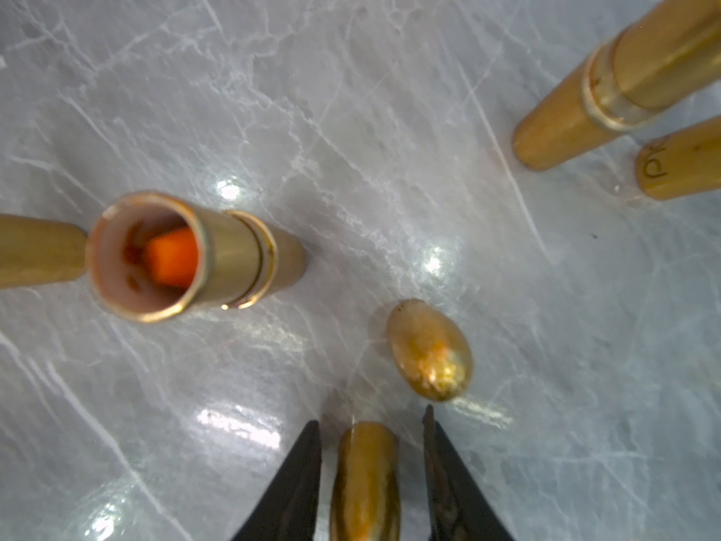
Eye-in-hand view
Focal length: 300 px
Operator: Estimate depth: the spot at pixel (43, 320).
Robot: ~103 mm.
Operator: How far is the spot at pixel (665, 273) from me, looking through this camera?
Robot: ~97 mm.
Operator: How far does the spot at pixel (630, 437) lie from the point of view of this shot?
Robot: ~99 mm.
Operator: Find the depth of the spot at pixel (227, 126).
Robot: ~99 mm.
Operator: Depth reading at the spot at pixel (384, 191)?
Robot: ~99 mm.
Operator: Camera-to-spot at pixel (558, 476) range?
Robot: ~100 mm.
